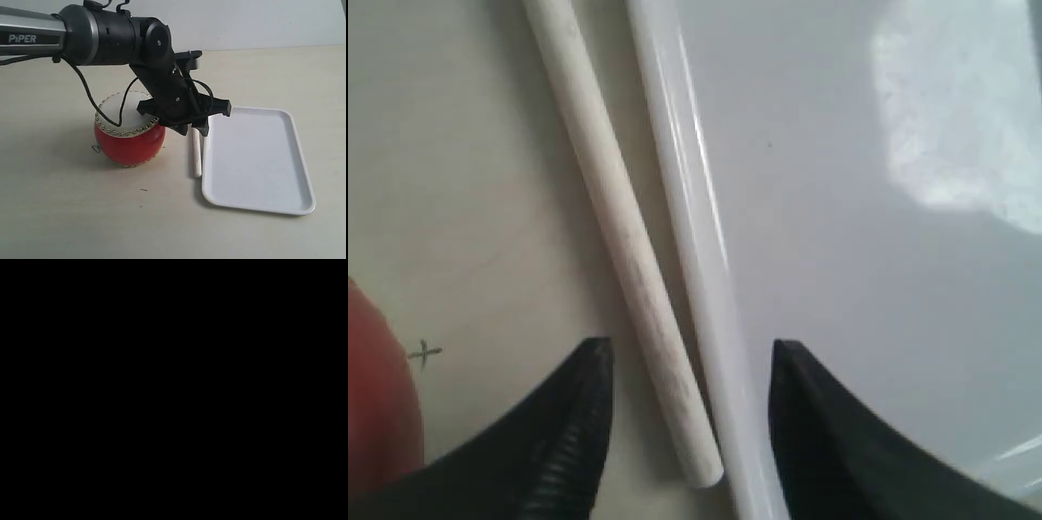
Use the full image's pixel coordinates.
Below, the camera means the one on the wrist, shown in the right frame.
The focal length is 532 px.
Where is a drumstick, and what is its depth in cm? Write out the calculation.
Position in the image: (620, 217)
Opposite edges: (607, 246), (646, 233)
Span in the image = √((646 − 607)² + (246 − 233)²) = 41 px
Real span ≈ 1.3 cm
Depth = focal length × real span / span in the image = 532 × 1.3 / 41 = 16.9 cm
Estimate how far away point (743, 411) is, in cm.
19.4
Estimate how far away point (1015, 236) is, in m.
0.23
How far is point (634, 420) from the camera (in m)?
0.18
